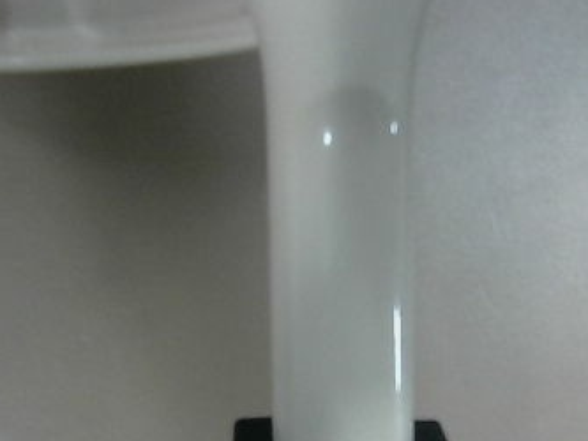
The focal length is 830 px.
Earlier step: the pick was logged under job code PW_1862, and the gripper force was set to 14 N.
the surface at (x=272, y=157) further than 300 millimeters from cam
no
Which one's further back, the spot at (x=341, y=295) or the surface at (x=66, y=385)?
the surface at (x=66, y=385)
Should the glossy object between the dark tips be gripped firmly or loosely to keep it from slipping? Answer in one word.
firmly
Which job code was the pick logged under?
The pick was logged under job code PW_1862.
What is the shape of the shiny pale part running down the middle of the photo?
long and straight, like a bar
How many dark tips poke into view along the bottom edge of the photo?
two
